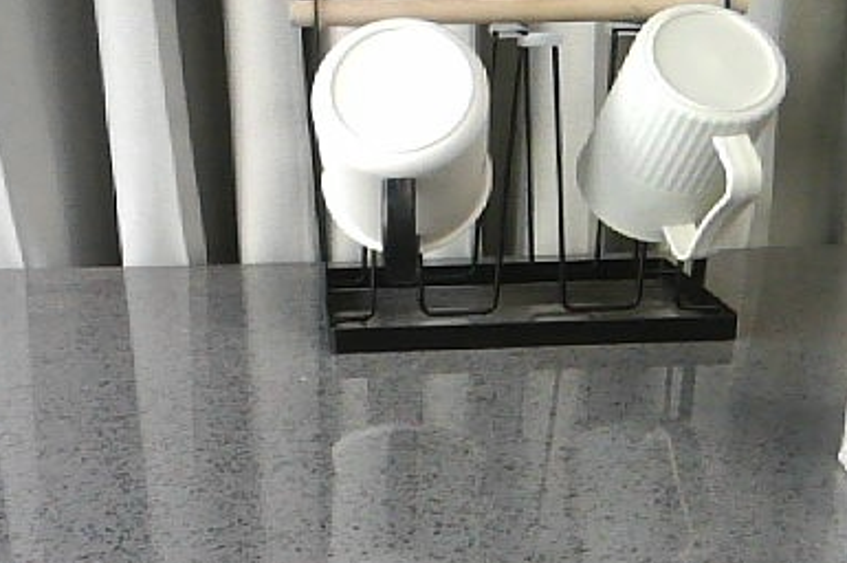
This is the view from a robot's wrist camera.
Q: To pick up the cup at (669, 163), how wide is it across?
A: 8.2cm
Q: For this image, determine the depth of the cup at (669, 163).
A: 53.3cm
